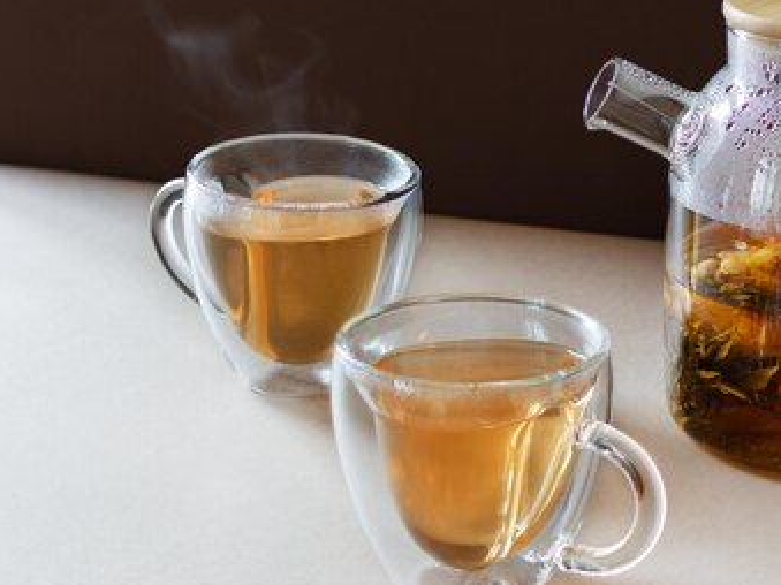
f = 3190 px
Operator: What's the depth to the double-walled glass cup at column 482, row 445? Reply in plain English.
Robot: That's 42.1 inches.
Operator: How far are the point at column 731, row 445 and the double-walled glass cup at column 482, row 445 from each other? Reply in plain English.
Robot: The distance is about 5.5 inches.
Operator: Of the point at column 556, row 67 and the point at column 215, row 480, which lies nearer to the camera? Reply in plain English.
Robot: The point at column 215, row 480, I think.
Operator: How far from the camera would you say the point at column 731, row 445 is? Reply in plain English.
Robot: Roughly 46.4 inches.
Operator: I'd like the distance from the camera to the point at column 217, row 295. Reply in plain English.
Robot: About 48.6 inches from the camera.
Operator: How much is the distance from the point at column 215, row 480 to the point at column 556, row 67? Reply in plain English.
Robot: Straight line: 11.8 inches.
